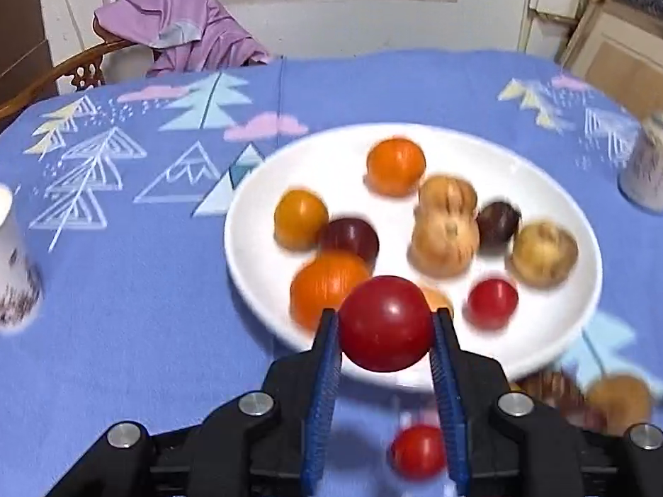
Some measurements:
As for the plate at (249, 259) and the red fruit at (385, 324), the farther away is the plate.
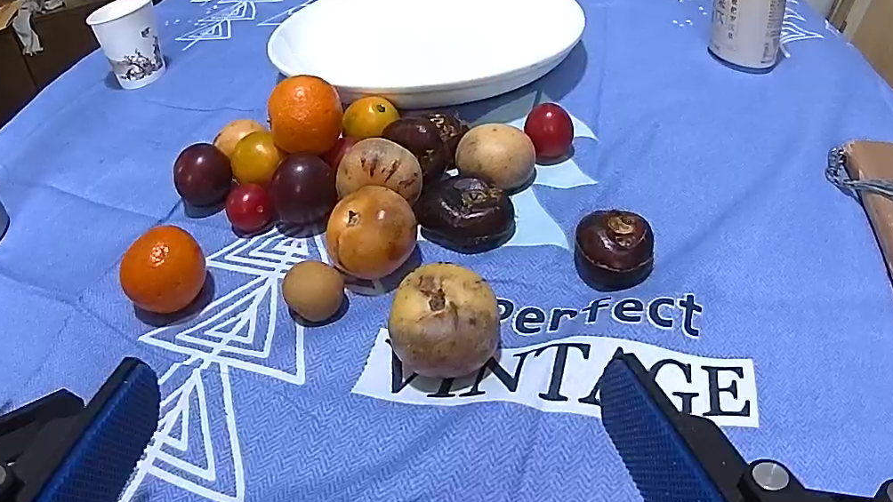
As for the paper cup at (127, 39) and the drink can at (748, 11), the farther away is the paper cup.
